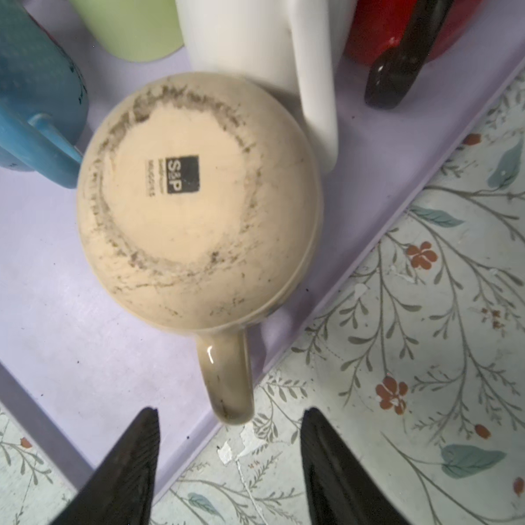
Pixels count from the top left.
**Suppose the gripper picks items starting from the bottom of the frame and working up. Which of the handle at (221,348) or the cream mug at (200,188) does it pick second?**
the cream mug

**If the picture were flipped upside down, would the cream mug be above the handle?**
no

